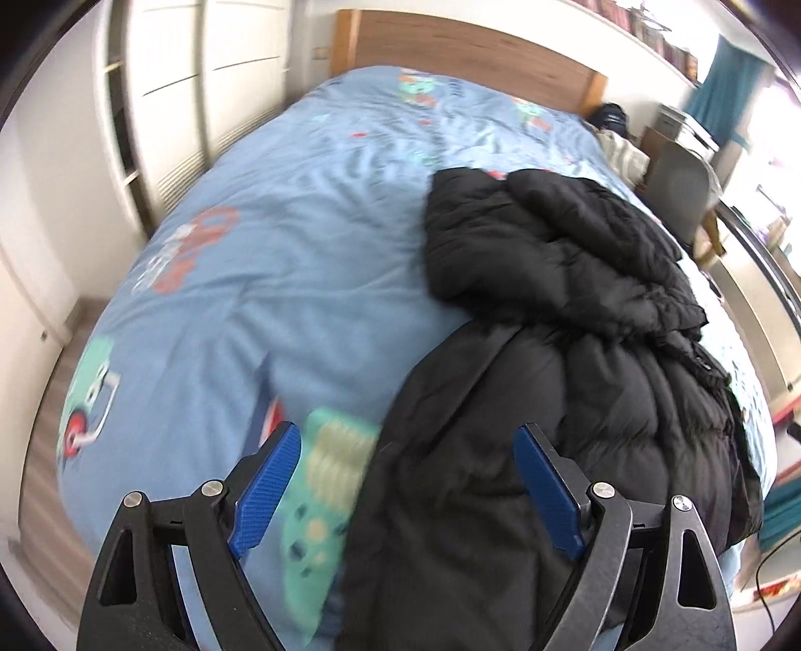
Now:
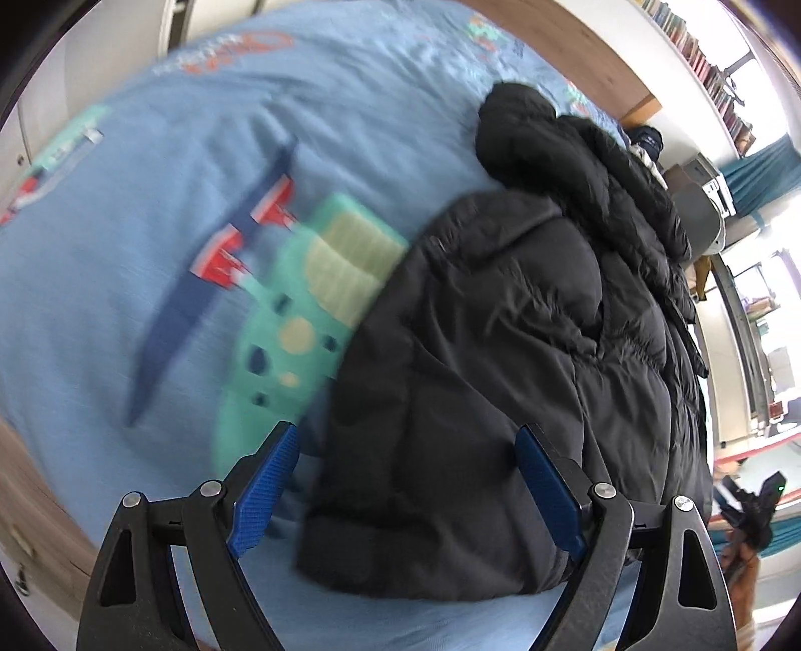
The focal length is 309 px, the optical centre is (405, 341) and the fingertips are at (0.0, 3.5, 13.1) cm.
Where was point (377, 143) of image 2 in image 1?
[332, 334]
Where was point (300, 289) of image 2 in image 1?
[309, 498]
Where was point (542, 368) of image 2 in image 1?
[489, 523]
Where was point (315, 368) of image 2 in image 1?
[332, 548]
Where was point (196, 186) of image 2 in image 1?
[212, 426]
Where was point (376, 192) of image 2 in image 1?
[342, 390]
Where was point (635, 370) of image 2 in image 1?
[605, 471]
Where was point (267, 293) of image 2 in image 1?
[289, 505]
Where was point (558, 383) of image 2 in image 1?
[506, 530]
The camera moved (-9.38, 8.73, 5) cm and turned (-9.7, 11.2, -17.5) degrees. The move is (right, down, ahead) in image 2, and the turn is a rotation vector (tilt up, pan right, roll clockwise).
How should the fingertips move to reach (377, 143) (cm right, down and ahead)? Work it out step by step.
Match in image 1: (332, 334)
Lens distortion: too large to triangulate
Depth by eye ~ 23.6 cm
Right of the camera ~ -2.5 cm
Down from the camera ~ -17.8 cm
From the fingertips = (right, down, depth) - fingertips = (-2.5, -17.8, 23.6) - (0.0, 3.5, 13.1) = (-2.5, -21.3, 10.5) cm
Would the fingertips close on that exact spot? no
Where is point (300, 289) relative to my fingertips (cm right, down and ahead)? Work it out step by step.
Match in image 1: (309, 498)
Lens distortion: too large to triangulate
Depth by eye ~ 16.8 cm
Right of the camera ~ -6.1 cm
Down from the camera ~ -3.0 cm
From the fingertips = (right, down, depth) - fingertips = (-6.1, -3.0, 16.8) - (0.0, 3.5, 13.1) = (-6.1, -6.5, 3.7) cm
Would the fingertips close on that exact spot? no
